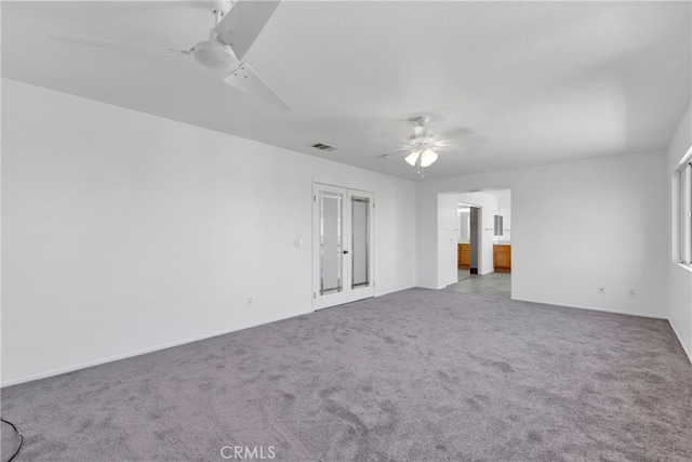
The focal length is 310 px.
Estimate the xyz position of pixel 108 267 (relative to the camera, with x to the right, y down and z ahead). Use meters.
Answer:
(-2.36, 0.37, 3.13)

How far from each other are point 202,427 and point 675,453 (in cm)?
287

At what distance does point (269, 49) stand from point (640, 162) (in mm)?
5652

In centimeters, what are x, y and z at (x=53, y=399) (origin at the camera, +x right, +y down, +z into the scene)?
(-226, 130, 243)

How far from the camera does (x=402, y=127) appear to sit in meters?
3.65

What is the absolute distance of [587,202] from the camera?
5.21 metres

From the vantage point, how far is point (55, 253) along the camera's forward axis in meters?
2.85

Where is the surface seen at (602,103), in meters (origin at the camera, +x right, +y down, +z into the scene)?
(2.45, -1.22, 3.00)

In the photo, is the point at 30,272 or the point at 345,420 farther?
the point at 30,272

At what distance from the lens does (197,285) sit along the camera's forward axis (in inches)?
148

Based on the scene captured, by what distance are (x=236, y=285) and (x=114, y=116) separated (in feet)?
7.49

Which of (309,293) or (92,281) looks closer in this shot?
(92,281)

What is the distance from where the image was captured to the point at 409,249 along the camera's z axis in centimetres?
720

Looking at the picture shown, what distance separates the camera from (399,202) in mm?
6930

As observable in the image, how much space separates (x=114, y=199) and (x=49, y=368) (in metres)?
1.61

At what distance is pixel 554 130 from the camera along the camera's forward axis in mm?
3766

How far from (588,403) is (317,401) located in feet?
6.68

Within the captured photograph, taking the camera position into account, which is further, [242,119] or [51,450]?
[242,119]

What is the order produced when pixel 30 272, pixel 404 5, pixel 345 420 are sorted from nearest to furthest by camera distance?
pixel 404 5
pixel 345 420
pixel 30 272

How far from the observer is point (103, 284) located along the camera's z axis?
3.09 meters

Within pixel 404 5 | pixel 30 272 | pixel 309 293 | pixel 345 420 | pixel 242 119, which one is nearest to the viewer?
pixel 404 5

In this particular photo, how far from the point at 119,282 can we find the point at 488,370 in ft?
12.2

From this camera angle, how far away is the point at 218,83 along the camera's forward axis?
2.69 m
